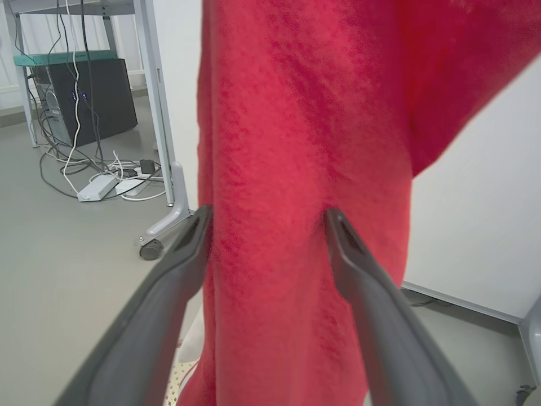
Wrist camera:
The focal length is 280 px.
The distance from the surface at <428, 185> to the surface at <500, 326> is 42.6 centimetres.
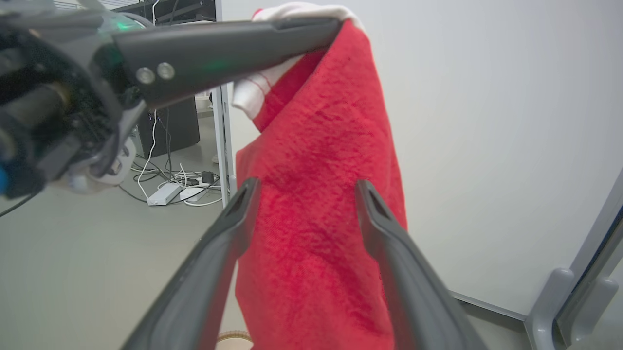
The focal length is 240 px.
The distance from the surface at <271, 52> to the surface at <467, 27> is 54.6 centimetres.
